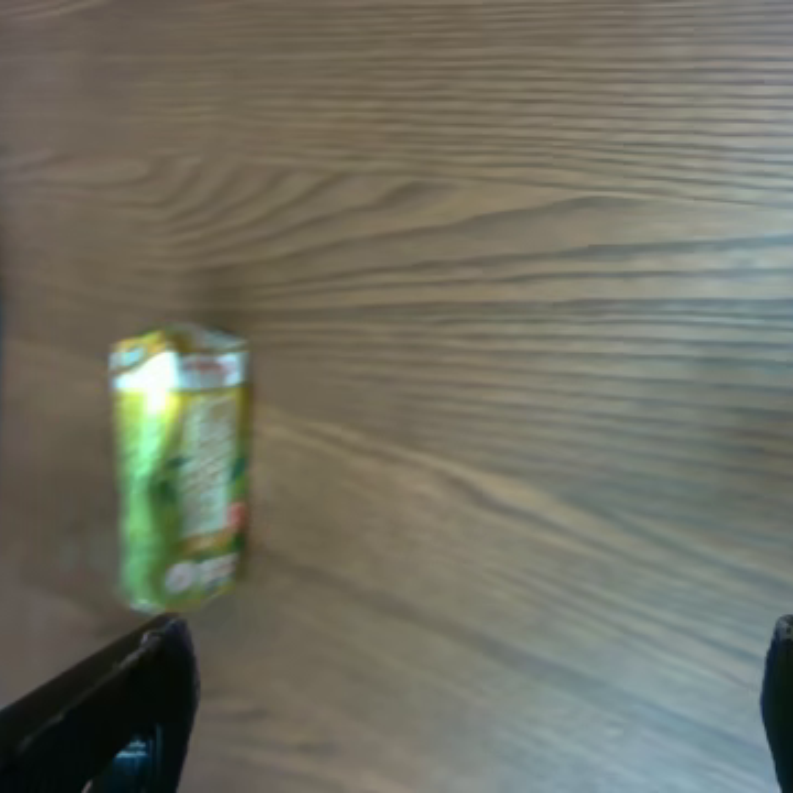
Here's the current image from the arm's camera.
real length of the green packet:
13.8 centimeters
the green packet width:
5.9 centimeters
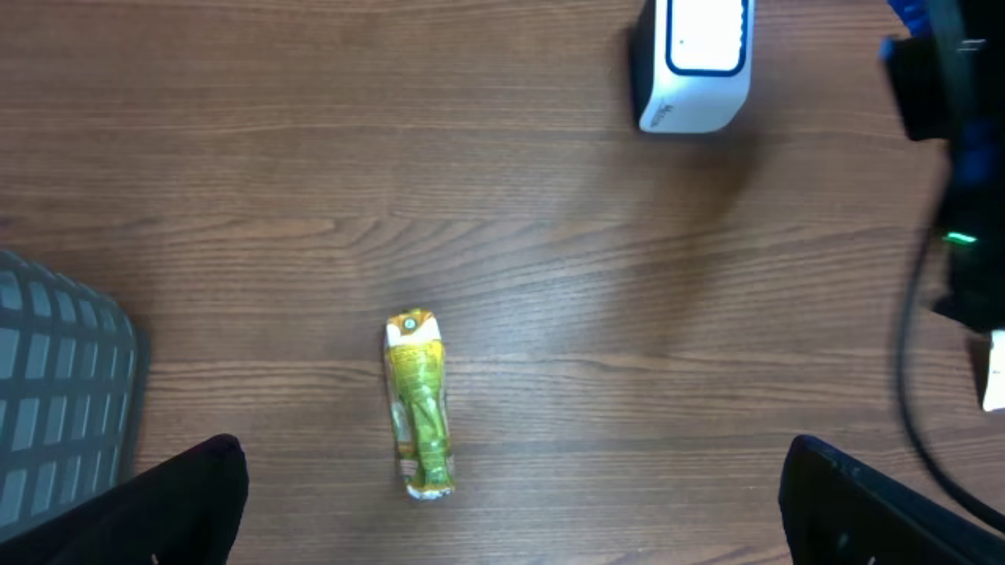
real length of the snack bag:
13.8 centimeters
